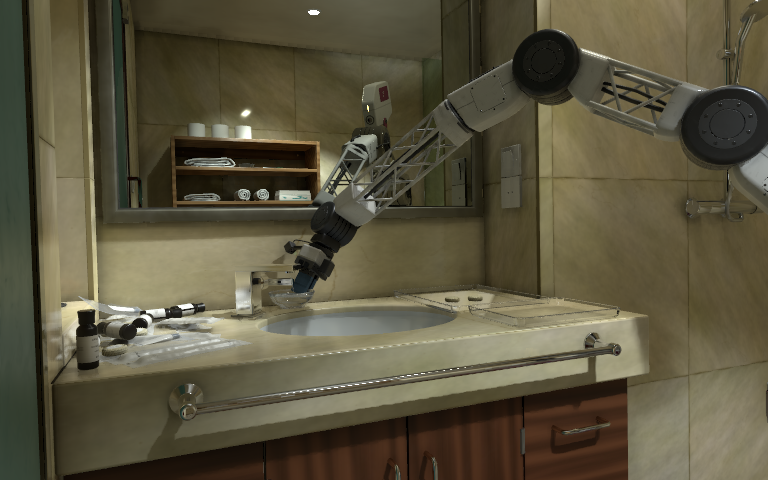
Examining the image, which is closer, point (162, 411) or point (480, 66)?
point (162, 411)

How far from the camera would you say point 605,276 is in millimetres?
1494

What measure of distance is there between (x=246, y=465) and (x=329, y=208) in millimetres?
648

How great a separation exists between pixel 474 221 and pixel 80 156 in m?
1.067

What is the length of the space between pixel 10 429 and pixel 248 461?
1.282ft

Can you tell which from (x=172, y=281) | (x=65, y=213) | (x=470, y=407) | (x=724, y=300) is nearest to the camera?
(x=470, y=407)

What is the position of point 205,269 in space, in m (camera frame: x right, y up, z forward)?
(-0.451, -0.075, 1.334)

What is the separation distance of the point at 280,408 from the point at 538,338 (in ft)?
1.672

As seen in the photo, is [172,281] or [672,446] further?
[672,446]

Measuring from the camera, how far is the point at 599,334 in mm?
1085

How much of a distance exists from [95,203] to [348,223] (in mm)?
596

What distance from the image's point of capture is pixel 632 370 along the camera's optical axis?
112.7cm

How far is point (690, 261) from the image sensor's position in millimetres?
1625

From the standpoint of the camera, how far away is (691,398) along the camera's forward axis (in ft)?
5.368

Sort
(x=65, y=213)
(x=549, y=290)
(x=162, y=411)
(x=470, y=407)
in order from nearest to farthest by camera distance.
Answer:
(x=162, y=411) < (x=470, y=407) < (x=65, y=213) < (x=549, y=290)

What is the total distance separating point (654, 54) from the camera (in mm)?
1553

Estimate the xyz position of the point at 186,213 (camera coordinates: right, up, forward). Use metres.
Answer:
(-0.486, 0.065, 1.300)

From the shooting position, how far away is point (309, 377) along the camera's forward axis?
85.7 centimetres

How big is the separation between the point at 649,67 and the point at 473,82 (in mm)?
738

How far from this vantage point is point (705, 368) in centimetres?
165.8

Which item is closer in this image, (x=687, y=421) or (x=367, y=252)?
(x=367, y=252)

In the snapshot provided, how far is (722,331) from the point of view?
5.530ft

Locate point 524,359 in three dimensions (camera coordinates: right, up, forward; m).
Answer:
(0.252, -0.214, 0.946)
